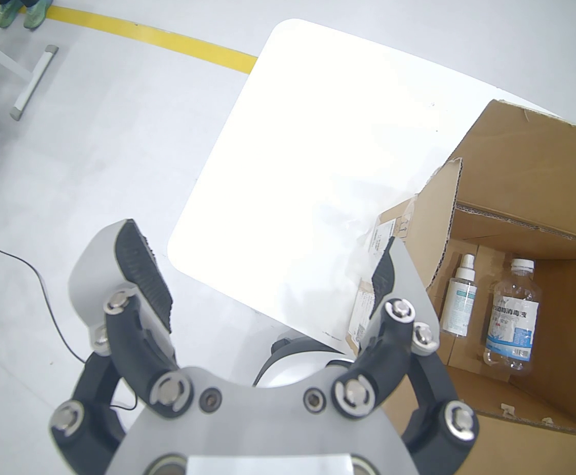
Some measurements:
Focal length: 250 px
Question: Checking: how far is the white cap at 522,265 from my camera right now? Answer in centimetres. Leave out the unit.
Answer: 40.7

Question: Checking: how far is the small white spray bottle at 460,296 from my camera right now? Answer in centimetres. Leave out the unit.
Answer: 41.9

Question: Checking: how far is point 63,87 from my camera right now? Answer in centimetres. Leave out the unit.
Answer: 112.5

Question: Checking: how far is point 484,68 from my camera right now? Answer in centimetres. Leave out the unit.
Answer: 110.5

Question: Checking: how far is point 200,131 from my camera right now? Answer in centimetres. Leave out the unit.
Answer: 110.2

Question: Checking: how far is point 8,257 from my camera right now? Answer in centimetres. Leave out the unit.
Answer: 105.9

